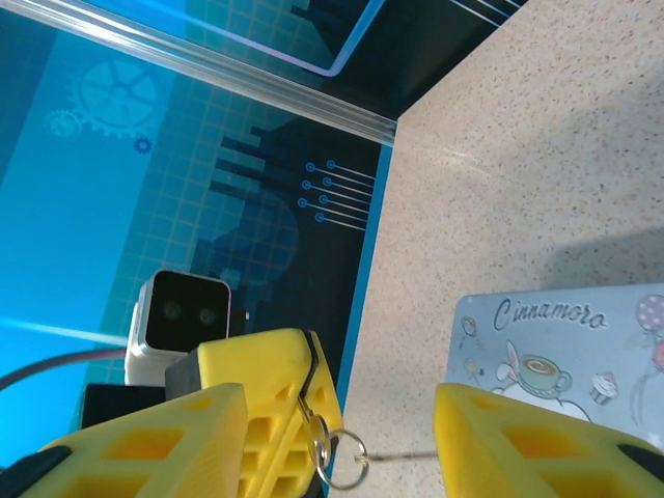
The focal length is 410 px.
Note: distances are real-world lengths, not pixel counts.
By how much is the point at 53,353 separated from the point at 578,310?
69.6cm

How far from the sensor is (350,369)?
2.368ft

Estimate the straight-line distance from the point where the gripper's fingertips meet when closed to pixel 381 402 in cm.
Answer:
50.1

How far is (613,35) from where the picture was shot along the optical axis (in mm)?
342

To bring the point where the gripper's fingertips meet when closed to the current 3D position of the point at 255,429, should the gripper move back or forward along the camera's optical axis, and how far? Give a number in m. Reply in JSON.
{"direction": "forward", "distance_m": 0.035}

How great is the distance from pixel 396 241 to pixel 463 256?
18.4 centimetres

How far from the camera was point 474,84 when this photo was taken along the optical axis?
0.54 metres

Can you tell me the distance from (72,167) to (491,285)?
65.8 cm

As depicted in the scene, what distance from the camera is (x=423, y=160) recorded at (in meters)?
0.62

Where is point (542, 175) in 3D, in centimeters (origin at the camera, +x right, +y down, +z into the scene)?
(19.6, -7.3, 38.0)

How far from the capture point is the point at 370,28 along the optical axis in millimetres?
595

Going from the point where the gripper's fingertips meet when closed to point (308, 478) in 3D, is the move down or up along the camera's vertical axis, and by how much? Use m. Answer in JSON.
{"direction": "down", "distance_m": 0.045}

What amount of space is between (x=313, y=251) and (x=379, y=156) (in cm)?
24.8

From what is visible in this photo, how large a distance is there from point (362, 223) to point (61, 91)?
0.57 metres

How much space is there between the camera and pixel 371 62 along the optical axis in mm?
667

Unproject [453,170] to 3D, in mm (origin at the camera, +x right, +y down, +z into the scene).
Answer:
(158, -108, 533)

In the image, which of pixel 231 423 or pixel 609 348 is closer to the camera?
pixel 231 423

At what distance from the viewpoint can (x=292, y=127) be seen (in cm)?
78.7

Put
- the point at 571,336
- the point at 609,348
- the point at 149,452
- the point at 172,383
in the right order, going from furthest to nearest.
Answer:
the point at 571,336
the point at 609,348
the point at 172,383
the point at 149,452

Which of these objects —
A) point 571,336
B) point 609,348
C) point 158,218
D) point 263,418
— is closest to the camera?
point 263,418

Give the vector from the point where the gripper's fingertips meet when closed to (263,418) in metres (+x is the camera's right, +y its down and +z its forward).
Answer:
(-0.024, 0.018, 0.035)

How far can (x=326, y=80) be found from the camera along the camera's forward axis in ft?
2.43

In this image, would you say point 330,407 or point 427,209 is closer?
point 330,407

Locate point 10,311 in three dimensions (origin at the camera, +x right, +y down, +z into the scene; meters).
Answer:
(-0.484, 0.088, 0.602)

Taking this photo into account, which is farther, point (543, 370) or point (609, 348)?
point (543, 370)

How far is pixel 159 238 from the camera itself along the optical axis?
2.252ft

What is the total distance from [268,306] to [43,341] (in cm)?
34.8
